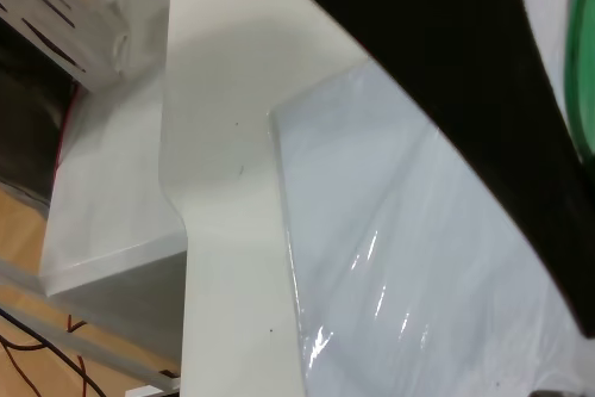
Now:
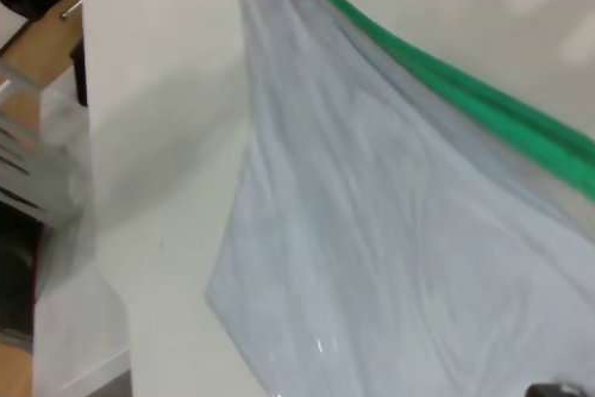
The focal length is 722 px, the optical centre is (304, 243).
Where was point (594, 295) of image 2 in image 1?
out of view
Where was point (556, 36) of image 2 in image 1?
out of view
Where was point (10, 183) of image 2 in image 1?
[52, 31]
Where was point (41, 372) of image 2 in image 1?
[52, 242]
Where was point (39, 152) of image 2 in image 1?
[88, 3]
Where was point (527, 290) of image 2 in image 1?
out of view
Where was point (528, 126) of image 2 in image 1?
out of view
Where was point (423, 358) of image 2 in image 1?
out of view
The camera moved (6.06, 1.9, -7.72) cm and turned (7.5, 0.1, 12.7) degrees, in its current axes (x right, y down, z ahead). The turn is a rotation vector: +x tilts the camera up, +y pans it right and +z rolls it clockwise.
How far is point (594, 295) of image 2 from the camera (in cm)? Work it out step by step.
Match in image 1: out of view, so can't triangulate
Depth by eye ≈ 25.9 cm
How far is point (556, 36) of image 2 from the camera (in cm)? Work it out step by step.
Match in image 1: out of view, so can't triangulate
Depth by eye ≈ 32.9 cm
